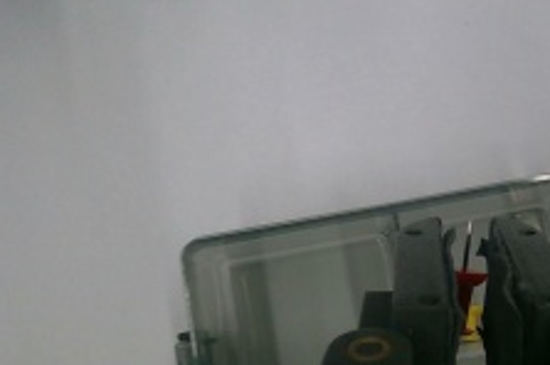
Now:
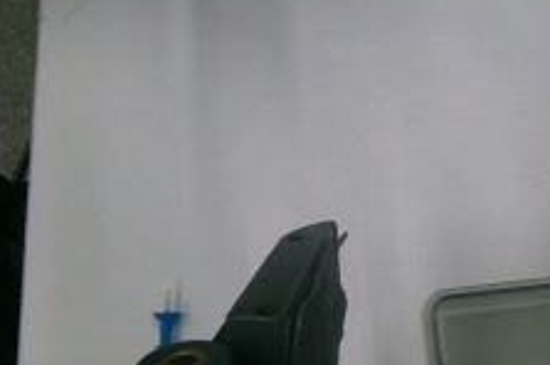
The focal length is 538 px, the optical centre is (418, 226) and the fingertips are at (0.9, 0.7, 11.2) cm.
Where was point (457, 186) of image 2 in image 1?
[241, 135]
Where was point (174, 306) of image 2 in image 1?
out of view
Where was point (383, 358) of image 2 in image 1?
[172, 304]
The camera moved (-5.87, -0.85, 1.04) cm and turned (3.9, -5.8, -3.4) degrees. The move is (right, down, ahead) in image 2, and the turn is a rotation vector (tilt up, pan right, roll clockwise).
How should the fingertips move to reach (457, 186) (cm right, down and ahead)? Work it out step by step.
In image 1: (241, 135)
Lens distortion: small
Corrected for the turn = (241, 135) rotated by (-3.9, 5.8, 3.4) degrees = (305, 166)
Shift in x = 305 - 457 = -152 px
Pixels from centre = 305 - 418 = -113 px
Depth = (focal length * move right - pixels from centre * move ahead) / shift = (538 * (-5.87) - (-113) * 1.04) / (-152) = (-3158.06 - (-117.52)) / (-152) = -3040.54 / (-152) = 20.0 cm
Right of the camera = (x - centre x) * depth / focal length = (457 - 418) * 20.0 / 538 = 1.4 cm
Down from the camera = (y - centre y) * depth / focal length = (186 - 226) * 20.0 / 538 = -1.5 cm
Offset = (right, down, depth) - fingertips = (1.4, -1.5, 20.0) - (0.9, 0.7, 11.2) = (0.5, -2.2, 8.8) cm
Between the fingers? no
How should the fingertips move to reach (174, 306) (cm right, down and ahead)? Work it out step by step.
In image 1: out of view, so can't triangulate
Depth: about 19.1 cm
Right of the camera = (x - centre x) * depth / focal length = (174 - 418) * 19.1 / 538 = -8.7 cm
Down from the camera = (y - centre y) * depth / focal length = (306 - 226) * 19.1 / 538 = 2.8 cm
Offset = (right, down, depth) - fingertips = (-8.7, 2.8, 19.1) - (0.9, 0.7, 11.2) = (-9.6, 2.1, 7.9) cm
Between the fingers? no
